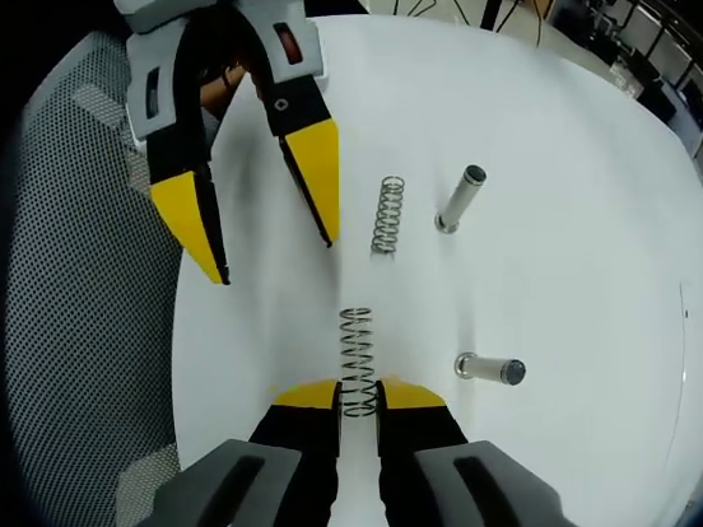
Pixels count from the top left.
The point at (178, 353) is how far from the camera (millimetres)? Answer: Around 155mm.
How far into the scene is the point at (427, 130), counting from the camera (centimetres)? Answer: Around 20.5cm.
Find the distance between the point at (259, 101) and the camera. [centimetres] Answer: Around 22.8cm.
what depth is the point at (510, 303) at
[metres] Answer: Around 0.157m.
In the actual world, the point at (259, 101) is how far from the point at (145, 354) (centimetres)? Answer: Around 25.9cm.
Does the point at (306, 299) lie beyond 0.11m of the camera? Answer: Yes.
